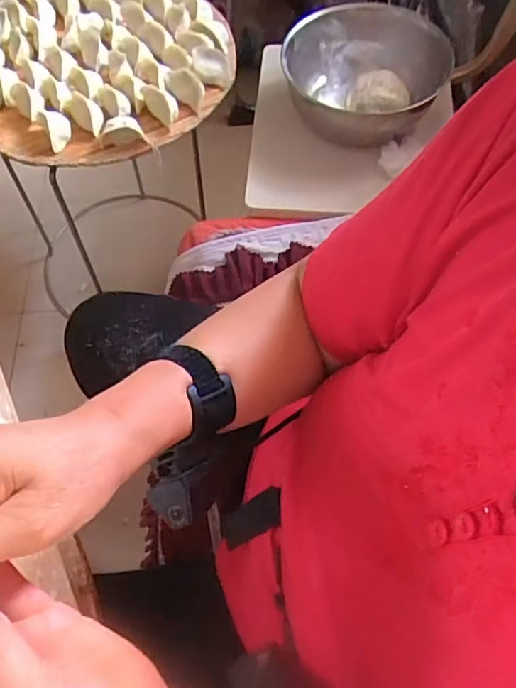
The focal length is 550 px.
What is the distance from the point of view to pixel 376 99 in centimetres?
78.0

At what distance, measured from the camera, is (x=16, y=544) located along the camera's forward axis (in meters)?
0.220

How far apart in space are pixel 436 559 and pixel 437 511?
0.022m

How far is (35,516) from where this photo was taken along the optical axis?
0.738ft

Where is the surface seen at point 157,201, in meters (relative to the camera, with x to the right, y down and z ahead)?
(-0.232, -0.327, 1.288)

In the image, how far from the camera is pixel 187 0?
0.863 metres

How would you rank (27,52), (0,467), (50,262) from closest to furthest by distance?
(0,467)
(27,52)
(50,262)

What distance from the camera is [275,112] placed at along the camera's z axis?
84.6 centimetres

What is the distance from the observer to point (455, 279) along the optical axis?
0.261m

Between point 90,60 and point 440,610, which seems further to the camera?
point 90,60

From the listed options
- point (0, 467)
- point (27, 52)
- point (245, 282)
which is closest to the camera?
point (0, 467)

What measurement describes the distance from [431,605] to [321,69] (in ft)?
2.636

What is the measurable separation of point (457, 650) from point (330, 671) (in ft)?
0.380

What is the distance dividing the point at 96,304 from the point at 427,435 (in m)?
0.429

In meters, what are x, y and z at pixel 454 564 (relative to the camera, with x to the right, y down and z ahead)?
(0.088, 0.099, 0.247)

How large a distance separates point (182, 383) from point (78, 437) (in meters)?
0.079

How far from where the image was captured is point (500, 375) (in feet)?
0.765

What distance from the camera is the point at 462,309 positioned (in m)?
0.254

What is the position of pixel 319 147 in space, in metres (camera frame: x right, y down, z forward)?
(0.087, -0.283, 0.818)

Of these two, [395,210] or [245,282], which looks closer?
[395,210]

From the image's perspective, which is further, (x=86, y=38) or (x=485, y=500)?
(x=86, y=38)

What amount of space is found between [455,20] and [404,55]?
575 millimetres

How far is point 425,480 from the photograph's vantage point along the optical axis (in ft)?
0.880
